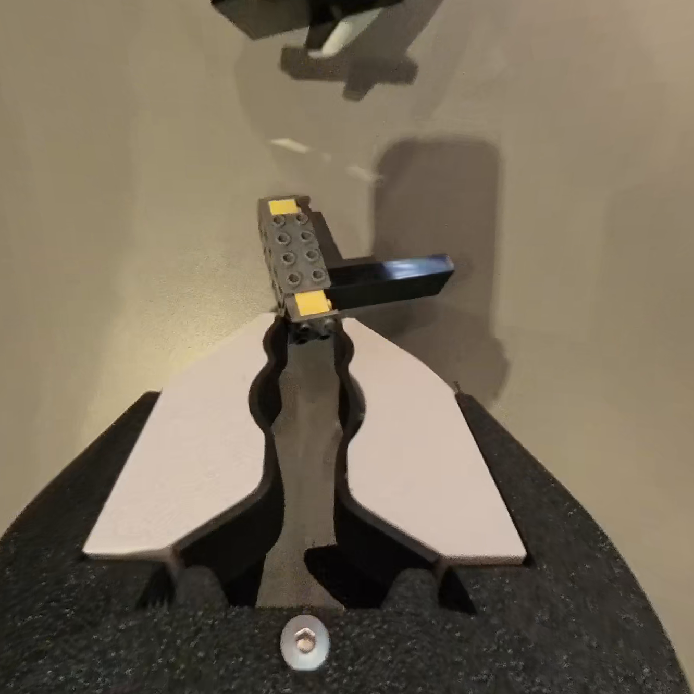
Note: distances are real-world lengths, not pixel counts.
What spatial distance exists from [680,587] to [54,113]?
325mm

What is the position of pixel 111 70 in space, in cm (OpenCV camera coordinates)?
(-9.2, -10.7, 15.7)

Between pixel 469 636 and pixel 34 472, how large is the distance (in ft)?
0.619

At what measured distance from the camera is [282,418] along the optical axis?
174mm

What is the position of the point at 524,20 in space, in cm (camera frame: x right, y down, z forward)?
(6.6, -12.4, 16.8)

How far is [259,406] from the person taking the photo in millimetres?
91

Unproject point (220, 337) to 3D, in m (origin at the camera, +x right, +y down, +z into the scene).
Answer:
(-0.053, -0.004, 0.169)

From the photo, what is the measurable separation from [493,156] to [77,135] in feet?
0.539

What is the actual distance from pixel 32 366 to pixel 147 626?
0.159 m

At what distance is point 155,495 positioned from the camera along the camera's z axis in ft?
0.223

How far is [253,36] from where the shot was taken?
11.8 cm

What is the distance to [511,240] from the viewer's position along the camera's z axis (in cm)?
17.6

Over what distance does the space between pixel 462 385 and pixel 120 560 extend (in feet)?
0.477

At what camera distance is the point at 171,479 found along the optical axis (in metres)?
0.071

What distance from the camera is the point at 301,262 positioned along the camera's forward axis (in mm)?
141

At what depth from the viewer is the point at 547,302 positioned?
0.179 meters

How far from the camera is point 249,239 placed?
0.167 m

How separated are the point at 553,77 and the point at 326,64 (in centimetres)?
8.7
